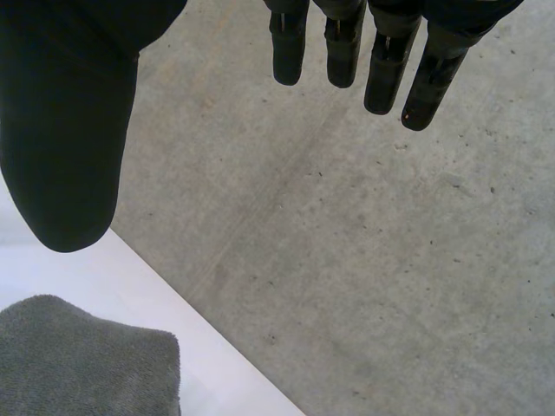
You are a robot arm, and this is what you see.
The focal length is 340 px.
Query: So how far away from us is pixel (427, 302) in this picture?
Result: Somewhere near 0.675 m.
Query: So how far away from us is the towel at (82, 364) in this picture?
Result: Somewhere near 0.396 m.
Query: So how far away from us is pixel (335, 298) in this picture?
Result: Somewhere near 0.722 m.
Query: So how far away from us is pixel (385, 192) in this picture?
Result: Somewhere near 0.710 m.
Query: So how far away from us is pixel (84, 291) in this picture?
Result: Somewhere near 0.624 m.
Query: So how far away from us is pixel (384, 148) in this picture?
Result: Somewhere near 0.716 m.
